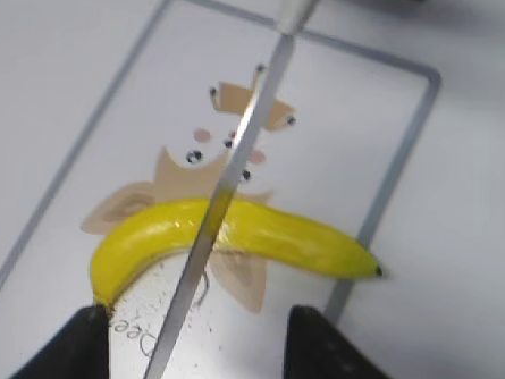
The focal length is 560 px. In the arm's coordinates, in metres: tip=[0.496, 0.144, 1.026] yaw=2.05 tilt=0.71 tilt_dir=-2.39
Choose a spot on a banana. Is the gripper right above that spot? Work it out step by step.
Banana: pixel (296, 242)
Going straight down, the gripper lands at: (279, 376)
Offset right in the image ≈ 0.016 m
Offset up in the image ≈ 0.082 m
Image right, in the arm's axes = (cos(yaw), sin(yaw)) = (cos(2.05), sin(2.05)) = (-0.461, 0.887)
Image up, in the arm's axes = (-sin(yaw), cos(yaw)) = (-0.887, -0.461)
Move = offset right × image right + offset up × image up = 0.016 × (-0.461, 0.887) + 0.082 × (-0.887, -0.461) = (-0.080, -0.024) m
Target = tip + move = (0.496, 0.144) + (-0.080, -0.024) = (0.416, 0.120) m
Length of the move = √((-0.080)² + (-0.024)²) = 0.084 m
Lined up (within 0.02 m)? 0.084 ≥ 0.02, so no
